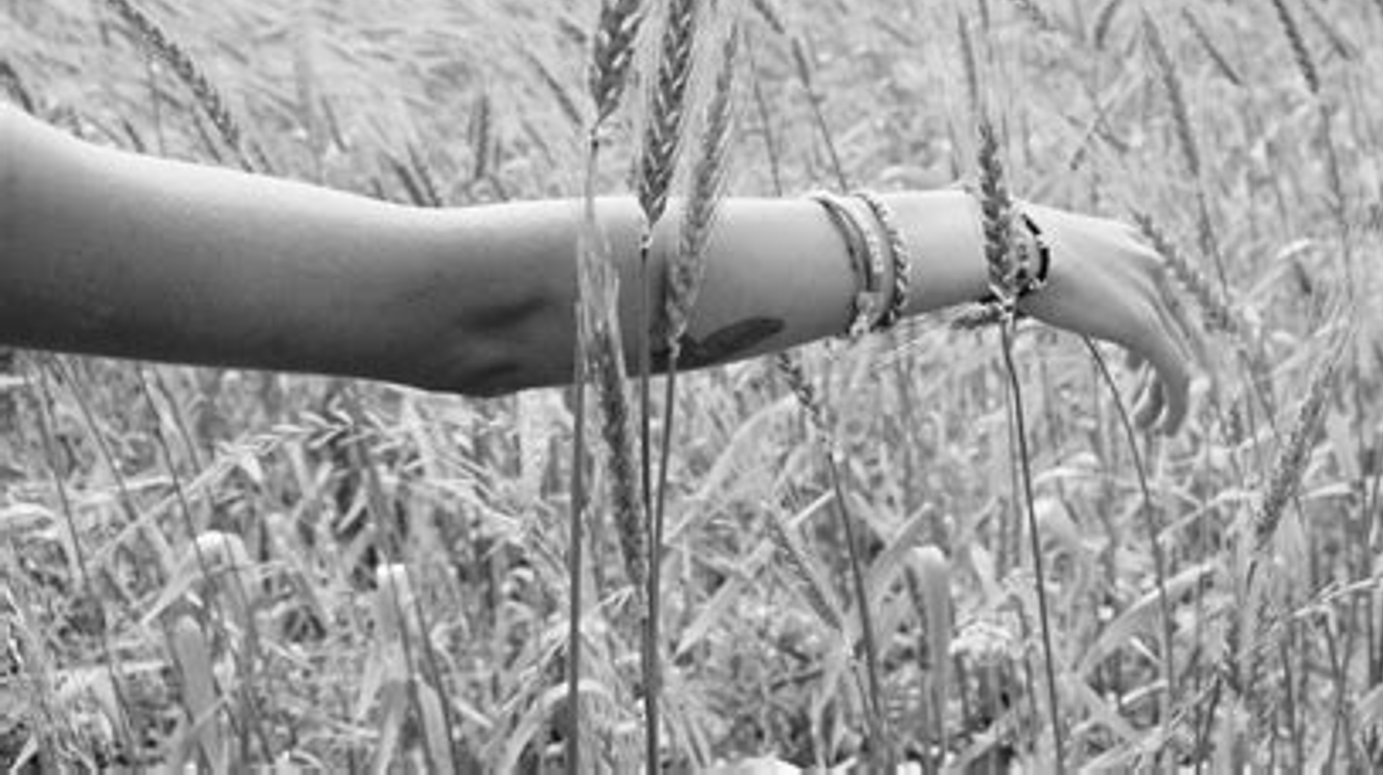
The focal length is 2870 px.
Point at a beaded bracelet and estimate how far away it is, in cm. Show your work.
Position in the image: (858, 260)
Edges: (837, 195), (871, 328)
Size in pixels = √((871 - 837)² + (328 - 195)²) = 137 px
True size ≈ 6.3 cm
Distance from the camera = focal length × true size / size in pixels = 2870 × 6.3 / 137 = 132.0 cm
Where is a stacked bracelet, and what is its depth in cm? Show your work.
Position in the image: (871, 260)
Edges: (854, 195), (888, 324)
Size in pixels = √((888 - 854)² + (324 - 195)²) = 133 px
True size ≈ 6.1 cm
Distance from the camera = focal length × true size / size in pixels = 2870 × 6.1 / 133 = 131.6 cm
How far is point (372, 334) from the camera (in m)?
1.201
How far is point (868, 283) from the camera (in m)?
1.319
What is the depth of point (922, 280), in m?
1.353
